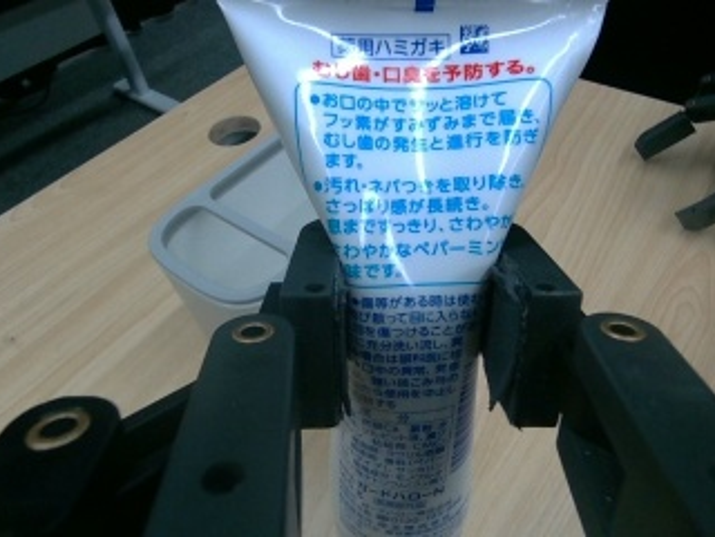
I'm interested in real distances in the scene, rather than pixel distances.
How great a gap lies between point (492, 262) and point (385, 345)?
0.027 meters

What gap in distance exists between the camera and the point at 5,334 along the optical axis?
335mm

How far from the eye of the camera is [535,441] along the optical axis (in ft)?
0.844

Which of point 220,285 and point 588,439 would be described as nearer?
point 588,439

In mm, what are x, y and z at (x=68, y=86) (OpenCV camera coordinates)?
(-1096, -692, 1871)

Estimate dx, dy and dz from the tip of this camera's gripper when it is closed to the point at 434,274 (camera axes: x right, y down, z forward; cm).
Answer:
(0.1, -0.1, -1.9)

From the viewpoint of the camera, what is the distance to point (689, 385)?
0.062m

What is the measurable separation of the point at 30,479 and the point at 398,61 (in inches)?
3.04

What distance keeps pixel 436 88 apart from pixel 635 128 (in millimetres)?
428

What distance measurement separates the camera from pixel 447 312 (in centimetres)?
9.4

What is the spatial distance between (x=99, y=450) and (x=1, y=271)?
0.397m

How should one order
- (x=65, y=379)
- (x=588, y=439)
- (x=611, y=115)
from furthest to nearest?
(x=611, y=115)
(x=65, y=379)
(x=588, y=439)

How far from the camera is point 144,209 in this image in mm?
406

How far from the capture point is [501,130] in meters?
0.085

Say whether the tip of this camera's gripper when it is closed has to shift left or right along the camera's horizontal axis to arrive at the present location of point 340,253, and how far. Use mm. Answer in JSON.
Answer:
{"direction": "left", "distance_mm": 17}

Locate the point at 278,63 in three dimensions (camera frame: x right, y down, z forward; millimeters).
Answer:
(-14, -35, 84)

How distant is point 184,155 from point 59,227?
119 millimetres

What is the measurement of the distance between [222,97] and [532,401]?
503 mm

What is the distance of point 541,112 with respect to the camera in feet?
0.280

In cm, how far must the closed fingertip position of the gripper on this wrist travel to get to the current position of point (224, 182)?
16.1

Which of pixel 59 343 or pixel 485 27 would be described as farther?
pixel 59 343

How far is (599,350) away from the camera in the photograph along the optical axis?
7.0cm

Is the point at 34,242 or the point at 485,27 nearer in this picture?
the point at 485,27

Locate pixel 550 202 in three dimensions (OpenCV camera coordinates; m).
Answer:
(0.152, -0.052, 0.374)

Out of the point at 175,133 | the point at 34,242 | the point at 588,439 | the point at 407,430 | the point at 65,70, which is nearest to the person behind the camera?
the point at 588,439

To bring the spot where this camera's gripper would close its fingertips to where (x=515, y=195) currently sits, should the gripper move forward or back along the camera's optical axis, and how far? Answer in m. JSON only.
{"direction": "back", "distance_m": 0.021}

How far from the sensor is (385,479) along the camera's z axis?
11.0 centimetres
